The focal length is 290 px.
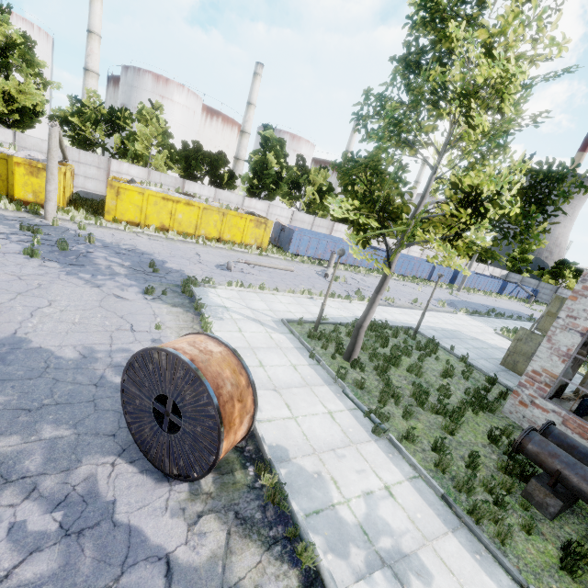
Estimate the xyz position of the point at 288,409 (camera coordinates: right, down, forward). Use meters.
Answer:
(-0.12, 2.70, 6.89)

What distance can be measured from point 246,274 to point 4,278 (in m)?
10.0

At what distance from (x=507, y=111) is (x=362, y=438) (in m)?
8.10

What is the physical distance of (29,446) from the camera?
4445mm

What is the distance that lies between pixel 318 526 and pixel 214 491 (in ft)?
5.56

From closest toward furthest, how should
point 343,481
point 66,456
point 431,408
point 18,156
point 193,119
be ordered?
point 66,456 < point 343,481 < point 431,408 < point 18,156 < point 193,119

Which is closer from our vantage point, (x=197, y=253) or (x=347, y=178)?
(x=347, y=178)

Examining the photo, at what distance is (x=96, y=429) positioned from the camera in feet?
16.5

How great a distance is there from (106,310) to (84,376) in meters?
3.23

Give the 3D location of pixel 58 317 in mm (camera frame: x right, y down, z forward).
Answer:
(-6215, 618, 7754)

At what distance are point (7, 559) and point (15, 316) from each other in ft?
19.7

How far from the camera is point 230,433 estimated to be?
4164 mm

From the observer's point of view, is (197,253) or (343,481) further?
(197,253)

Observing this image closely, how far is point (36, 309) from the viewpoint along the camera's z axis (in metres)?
7.82

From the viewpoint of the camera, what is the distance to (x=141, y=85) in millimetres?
46344

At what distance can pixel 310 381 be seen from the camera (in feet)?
27.0

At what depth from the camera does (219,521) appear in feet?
13.5

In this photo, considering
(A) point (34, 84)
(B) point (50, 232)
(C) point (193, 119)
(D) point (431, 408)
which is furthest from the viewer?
(C) point (193, 119)

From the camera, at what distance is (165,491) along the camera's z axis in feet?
14.4

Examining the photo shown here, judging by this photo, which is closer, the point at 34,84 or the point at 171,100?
the point at 34,84

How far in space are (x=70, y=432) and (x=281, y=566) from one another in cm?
388

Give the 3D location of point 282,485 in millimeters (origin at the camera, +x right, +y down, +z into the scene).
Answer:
(-190, 3166, 4859)

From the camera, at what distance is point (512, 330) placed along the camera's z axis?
71.0ft
